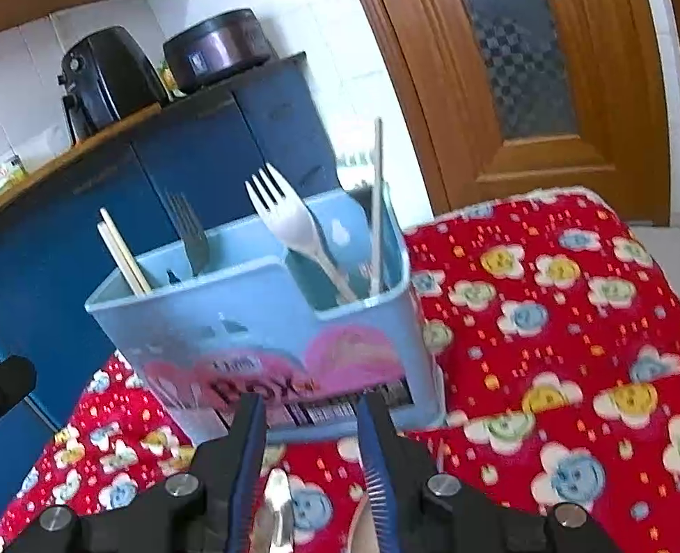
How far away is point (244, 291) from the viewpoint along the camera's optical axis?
0.647 ft

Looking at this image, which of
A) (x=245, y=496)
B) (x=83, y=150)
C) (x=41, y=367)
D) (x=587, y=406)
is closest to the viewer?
(x=245, y=496)

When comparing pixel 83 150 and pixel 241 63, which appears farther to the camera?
pixel 241 63

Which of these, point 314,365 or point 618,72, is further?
point 618,72

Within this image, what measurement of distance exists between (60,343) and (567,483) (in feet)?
2.413

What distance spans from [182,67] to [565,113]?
46.01 inches

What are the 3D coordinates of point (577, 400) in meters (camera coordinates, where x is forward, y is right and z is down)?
(0.210, 0.137, 0.068)

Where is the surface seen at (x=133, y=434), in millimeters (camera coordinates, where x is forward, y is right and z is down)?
(333, -185, 142)

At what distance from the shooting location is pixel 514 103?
1.165 m

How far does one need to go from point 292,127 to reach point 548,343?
3.815 ft

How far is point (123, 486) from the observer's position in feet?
0.858

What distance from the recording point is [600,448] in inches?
6.91

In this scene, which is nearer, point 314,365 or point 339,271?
point 314,365

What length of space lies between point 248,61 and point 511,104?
801mm

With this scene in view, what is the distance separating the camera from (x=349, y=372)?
0.222 m

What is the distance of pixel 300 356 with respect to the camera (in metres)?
0.217

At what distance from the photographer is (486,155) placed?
1.301 meters

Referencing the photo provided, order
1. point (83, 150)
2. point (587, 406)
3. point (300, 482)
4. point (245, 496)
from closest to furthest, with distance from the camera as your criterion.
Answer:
point (245, 496), point (587, 406), point (300, 482), point (83, 150)

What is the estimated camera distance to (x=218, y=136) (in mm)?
984

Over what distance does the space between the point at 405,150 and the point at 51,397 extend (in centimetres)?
125.9

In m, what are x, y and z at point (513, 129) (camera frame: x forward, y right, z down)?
(1.215, 0.549, -0.465)

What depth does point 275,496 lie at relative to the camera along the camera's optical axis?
22.4 cm

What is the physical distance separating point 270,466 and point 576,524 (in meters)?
0.210
